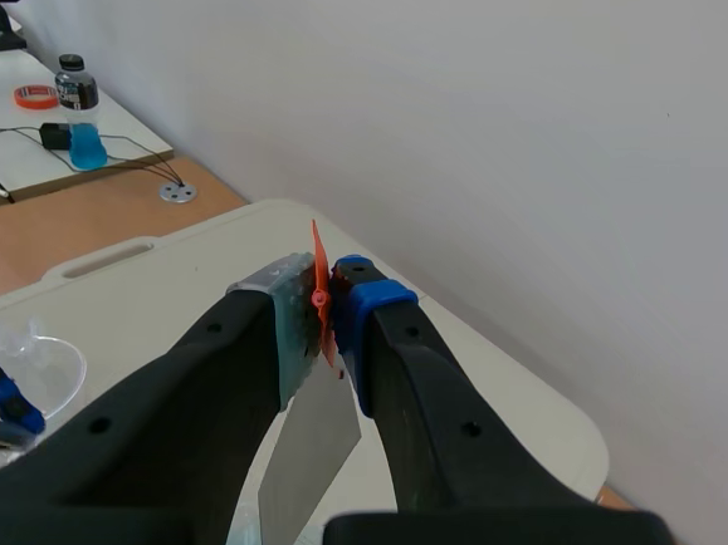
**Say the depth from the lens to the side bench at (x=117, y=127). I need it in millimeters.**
About 1148 millimeters.

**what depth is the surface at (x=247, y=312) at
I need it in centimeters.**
About 9.7 centimeters.

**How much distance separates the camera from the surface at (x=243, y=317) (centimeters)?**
About 9.5 centimeters.

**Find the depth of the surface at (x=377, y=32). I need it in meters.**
About 0.677 meters.

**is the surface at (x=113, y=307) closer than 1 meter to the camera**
Yes.

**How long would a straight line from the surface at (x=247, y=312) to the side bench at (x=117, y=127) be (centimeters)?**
About 123.8 centimeters.

